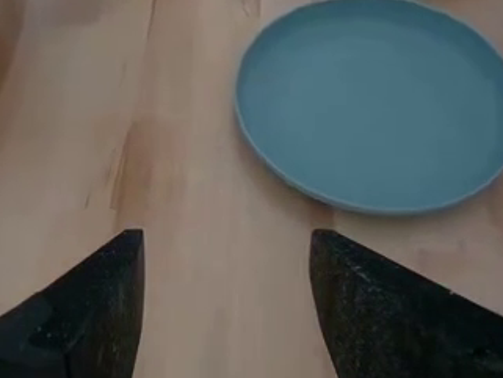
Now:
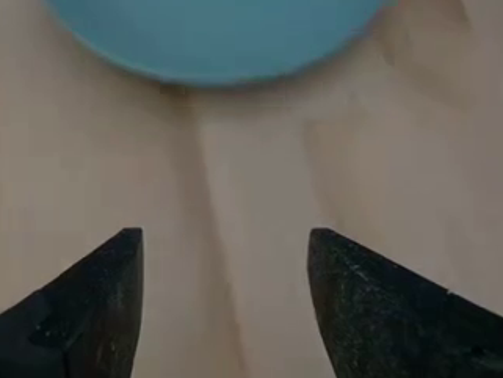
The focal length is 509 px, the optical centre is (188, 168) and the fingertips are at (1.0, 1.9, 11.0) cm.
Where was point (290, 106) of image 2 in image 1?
[410, 238]
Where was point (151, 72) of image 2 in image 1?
[300, 186]
